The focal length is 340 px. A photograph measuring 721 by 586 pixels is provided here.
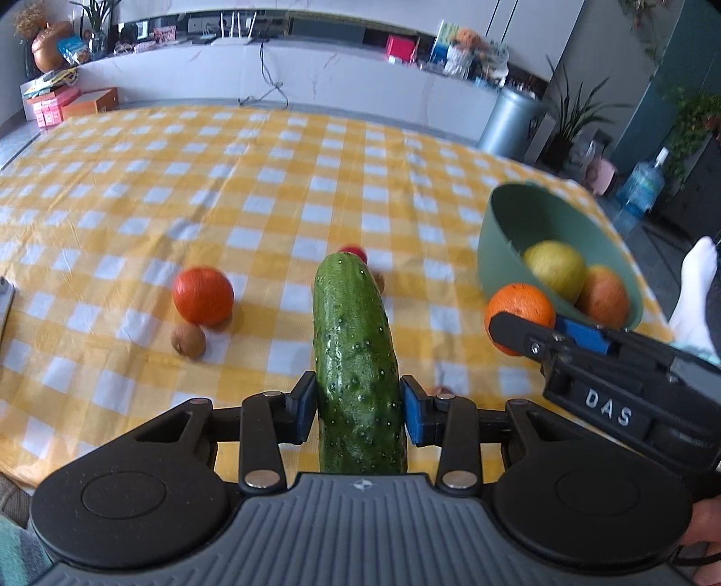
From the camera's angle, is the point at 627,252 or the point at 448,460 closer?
the point at 448,460

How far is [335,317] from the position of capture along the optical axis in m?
0.14

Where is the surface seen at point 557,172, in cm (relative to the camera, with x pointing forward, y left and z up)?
(170.6, -119.5, 78.8)

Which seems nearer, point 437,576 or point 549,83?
point 437,576

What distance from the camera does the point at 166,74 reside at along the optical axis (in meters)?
1.24

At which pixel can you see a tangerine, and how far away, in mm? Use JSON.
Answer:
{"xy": [203, 295], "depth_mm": 214}

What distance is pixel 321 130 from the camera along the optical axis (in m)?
0.46

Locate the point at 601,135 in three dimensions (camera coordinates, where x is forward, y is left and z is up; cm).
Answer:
(170.1, -168.4, 117.0)

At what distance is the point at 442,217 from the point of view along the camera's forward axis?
15.10 inches

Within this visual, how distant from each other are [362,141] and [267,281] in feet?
0.99

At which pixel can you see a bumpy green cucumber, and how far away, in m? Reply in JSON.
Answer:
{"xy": [354, 355], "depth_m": 0.130}

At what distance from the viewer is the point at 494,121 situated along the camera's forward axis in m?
1.39

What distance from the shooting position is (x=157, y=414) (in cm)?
18.7

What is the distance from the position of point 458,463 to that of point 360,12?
196.9cm

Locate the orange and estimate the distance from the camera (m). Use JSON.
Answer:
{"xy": [517, 310], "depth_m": 0.184}

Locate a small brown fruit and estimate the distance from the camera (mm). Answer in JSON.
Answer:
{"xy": [188, 340], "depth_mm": 209}

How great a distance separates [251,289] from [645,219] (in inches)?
112.26

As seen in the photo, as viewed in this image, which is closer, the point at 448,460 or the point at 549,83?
the point at 448,460

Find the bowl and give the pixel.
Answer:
[504,235]

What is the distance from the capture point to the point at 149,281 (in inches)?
9.65

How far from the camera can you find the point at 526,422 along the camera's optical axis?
81 millimetres

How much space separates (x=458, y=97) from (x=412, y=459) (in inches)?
68.92
